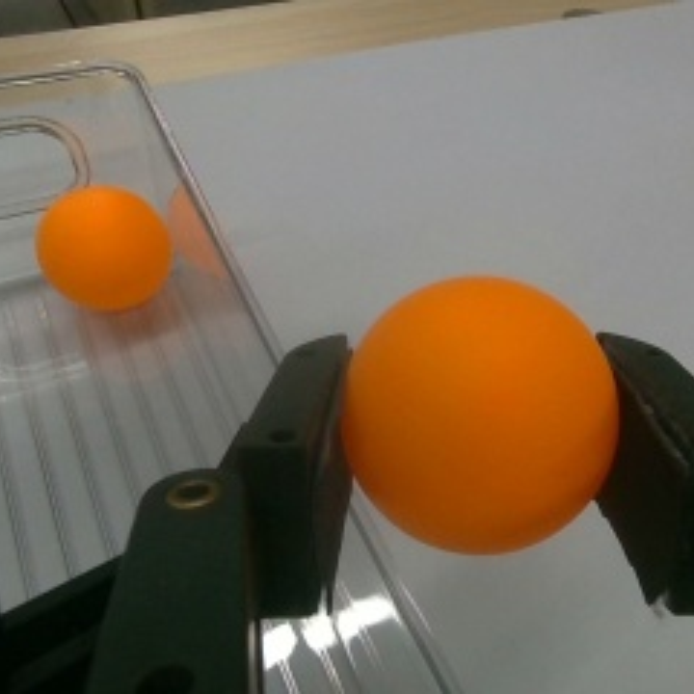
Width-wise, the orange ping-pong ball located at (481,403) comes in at 3.5 centimeters.
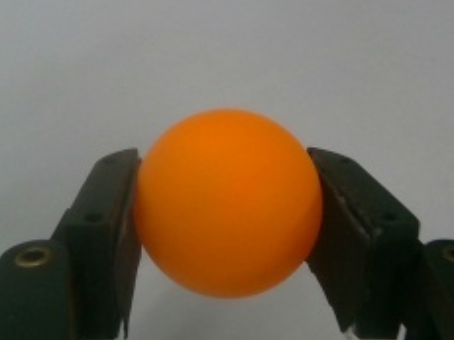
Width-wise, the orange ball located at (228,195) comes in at 3.5 centimeters.
